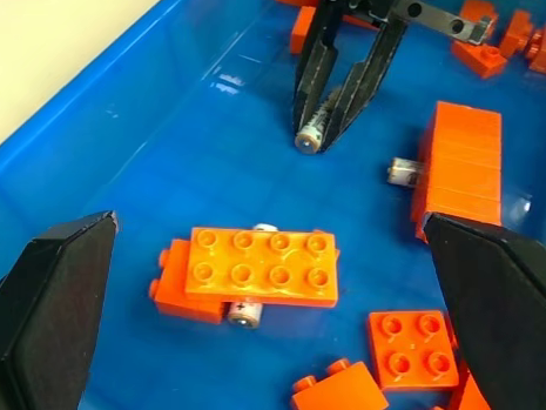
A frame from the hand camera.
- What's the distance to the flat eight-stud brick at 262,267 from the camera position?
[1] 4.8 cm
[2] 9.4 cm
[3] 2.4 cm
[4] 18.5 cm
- 4
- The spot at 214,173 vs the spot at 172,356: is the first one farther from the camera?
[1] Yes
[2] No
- 1
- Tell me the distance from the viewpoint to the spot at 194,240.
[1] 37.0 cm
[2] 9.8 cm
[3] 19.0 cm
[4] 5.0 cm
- 3
